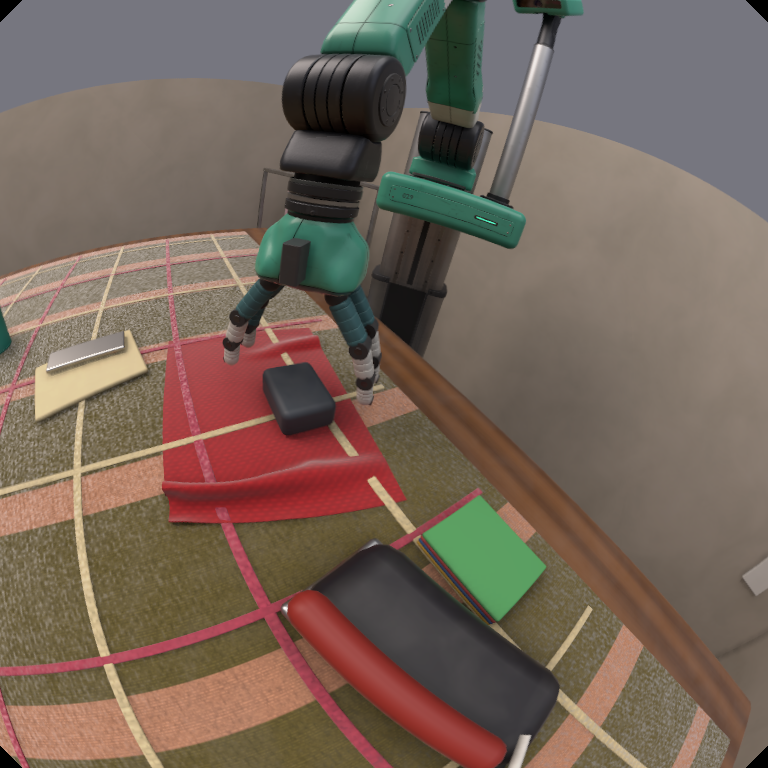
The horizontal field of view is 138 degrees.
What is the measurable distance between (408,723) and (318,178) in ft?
1.092

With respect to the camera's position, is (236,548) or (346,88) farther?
(236,548)

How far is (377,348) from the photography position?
310 mm

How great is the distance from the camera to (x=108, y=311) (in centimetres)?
39.8

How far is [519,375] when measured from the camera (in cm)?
139.1

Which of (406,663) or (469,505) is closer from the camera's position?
(406,663)

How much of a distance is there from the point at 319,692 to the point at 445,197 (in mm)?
679

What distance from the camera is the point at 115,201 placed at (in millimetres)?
1081

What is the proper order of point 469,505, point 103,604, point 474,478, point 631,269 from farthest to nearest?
point 631,269, point 474,478, point 469,505, point 103,604

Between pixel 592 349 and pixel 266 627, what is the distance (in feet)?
4.354

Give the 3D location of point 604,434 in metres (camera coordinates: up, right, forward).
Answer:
(-0.210, 0.917, 1.092)

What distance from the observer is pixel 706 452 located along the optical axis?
72.4cm

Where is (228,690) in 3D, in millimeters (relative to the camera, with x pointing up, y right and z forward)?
(-203, -103, 122)

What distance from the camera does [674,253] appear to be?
710 mm

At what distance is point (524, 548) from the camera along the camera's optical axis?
243 mm

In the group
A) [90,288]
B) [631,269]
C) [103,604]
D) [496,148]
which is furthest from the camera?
[496,148]

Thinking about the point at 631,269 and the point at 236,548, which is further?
the point at 631,269

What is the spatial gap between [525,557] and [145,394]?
43.3 centimetres

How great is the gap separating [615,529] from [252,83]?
9.632 feet

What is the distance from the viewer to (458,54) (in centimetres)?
26.4

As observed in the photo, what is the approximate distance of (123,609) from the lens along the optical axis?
0.442 feet

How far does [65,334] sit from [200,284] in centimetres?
28.2

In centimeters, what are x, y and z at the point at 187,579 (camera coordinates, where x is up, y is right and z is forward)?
(-14.7, -14.8, 17.6)
